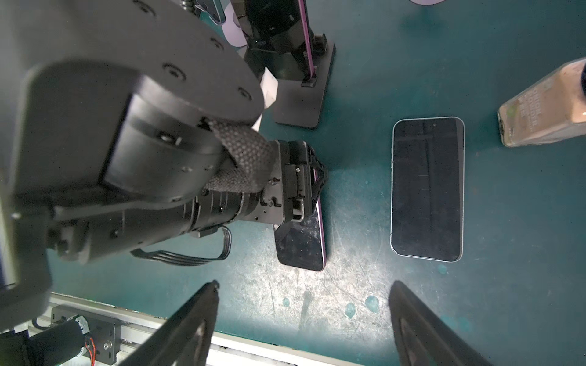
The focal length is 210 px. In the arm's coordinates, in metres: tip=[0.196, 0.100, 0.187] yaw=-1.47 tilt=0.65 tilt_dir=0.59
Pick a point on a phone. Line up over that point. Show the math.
Phone: pixel (428, 140)
Going straight down, the gripper lands at: (348, 232)
Offset right in the image ≈ 0.092 m
Offset up in the image ≈ 0.100 m
Image right, in the arm's axes = (cos(yaw), sin(yaw)) = (cos(-1.47), sin(-1.47)) = (0.101, -0.995)
Image up, in the arm's axes = (-sin(yaw), cos(yaw)) = (0.995, 0.101)
Move = offset right × image right + offset up × image up = 0.092 × (0.101, -0.995) + 0.100 × (0.995, 0.101) = (0.109, -0.081) m
Goal = tip + move = (0.196, 0.100) + (0.109, -0.081) = (0.305, 0.019) m
Distance to move = √(0.109² + (-0.081)²) = 0.136 m
Lined up before moving (within 0.02 m)? 0.136 ≥ 0.02, so no
